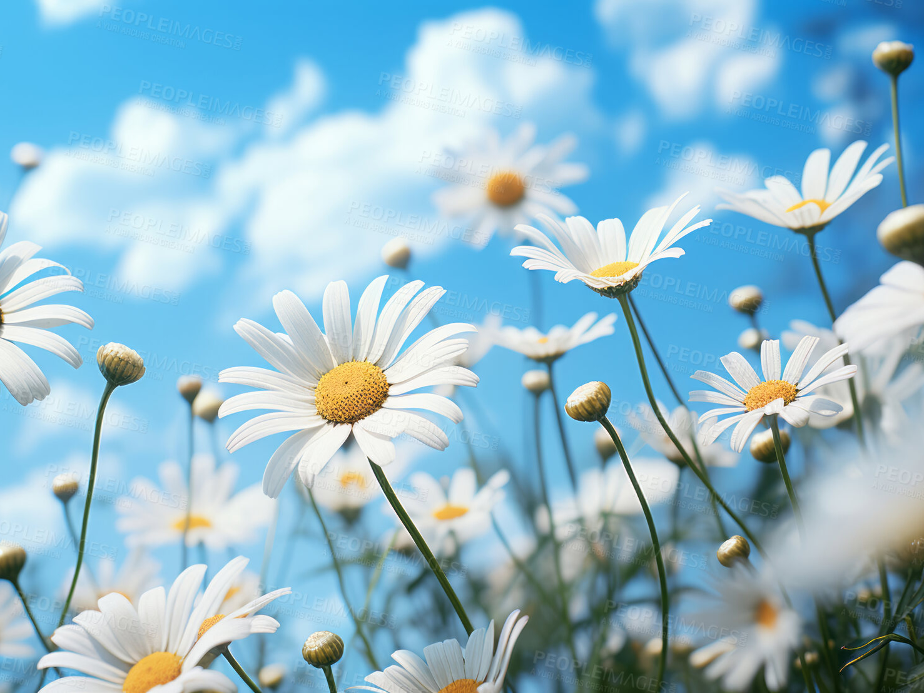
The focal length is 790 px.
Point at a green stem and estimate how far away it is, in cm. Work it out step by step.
Pixel: (89, 498)
Endpoints: (62, 624), (107, 381)
Span in pixels = √((107 - 62)² + (624 - 381)²) = 247 px
Actual span ≈ 5.2 cm
Depth = focal length × actual span / span in pixels = 790 × 5.2 / 247 = 16.6 cm
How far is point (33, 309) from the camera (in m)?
0.173
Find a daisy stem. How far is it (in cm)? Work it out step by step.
Pixel: (670, 433)
Endpoints: (619, 298), (761, 553)
Span in pixels = √((761 - 619)² + (553 - 298)²) = 292 px
Actual span ≈ 5.6 cm
Depth = focal length × actual span / span in pixels = 790 × 5.6 / 292 = 15.2 cm
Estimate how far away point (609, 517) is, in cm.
23.3
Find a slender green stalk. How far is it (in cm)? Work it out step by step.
Pixel: (655, 543)
Endpoints: (605, 416), (662, 683)
Span in pixels = √((662 - 605)² + (683 - 416)²) = 273 px
Actual span ≈ 4.9 cm
Depth = focal length × actual span / span in pixels = 790 × 4.9 / 273 = 14.2 cm
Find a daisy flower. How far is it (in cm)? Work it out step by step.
Pixel: (346, 378)
Endpoints: (220, 414), (473, 329)
Span in pixels = √((473 - 220)² + (414 - 329)²) = 267 px
Actual span ≈ 5.3 cm
Depth = focal length × actual span / span in pixels = 790 × 5.3 / 267 = 15.7 cm
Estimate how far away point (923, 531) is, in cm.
14.1
